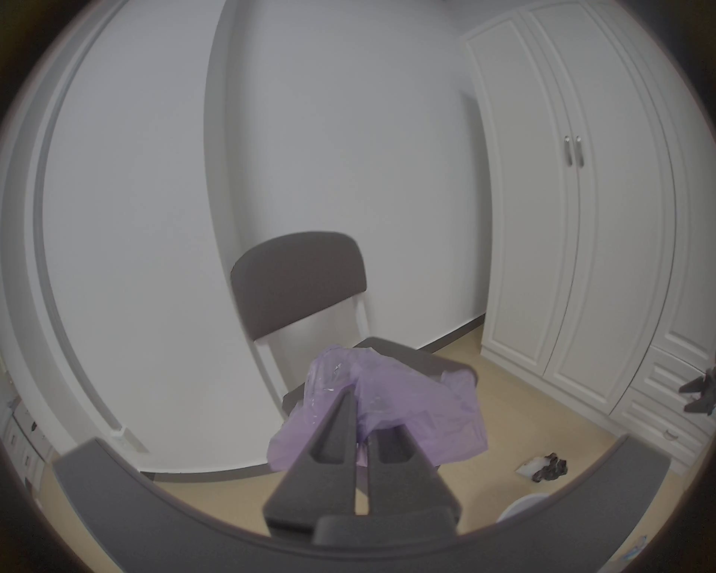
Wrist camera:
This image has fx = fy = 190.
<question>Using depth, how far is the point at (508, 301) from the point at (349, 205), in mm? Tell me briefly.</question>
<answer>Roughly 870mm.</answer>
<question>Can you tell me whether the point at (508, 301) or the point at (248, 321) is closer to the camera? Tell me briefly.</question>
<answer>The point at (248, 321) is in front.</answer>
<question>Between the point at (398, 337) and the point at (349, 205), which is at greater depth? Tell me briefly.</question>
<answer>The farther one is the point at (398, 337).</answer>
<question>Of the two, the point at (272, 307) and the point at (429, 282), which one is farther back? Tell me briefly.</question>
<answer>The point at (429, 282) is further away.</answer>
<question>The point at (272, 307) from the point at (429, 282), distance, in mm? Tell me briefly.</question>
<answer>approx 813mm</answer>
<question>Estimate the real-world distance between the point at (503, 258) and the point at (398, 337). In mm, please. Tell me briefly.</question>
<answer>Looks like 657mm.</answer>
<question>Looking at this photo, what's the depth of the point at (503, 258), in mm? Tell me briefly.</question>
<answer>Its depth is about 781mm.</answer>
